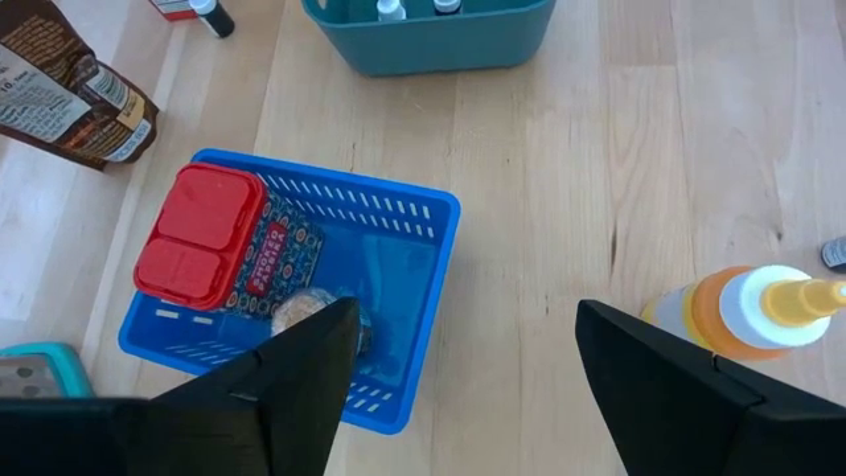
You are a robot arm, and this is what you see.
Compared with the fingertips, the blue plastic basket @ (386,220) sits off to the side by 3cm left.
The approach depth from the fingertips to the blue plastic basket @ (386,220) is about 14cm.
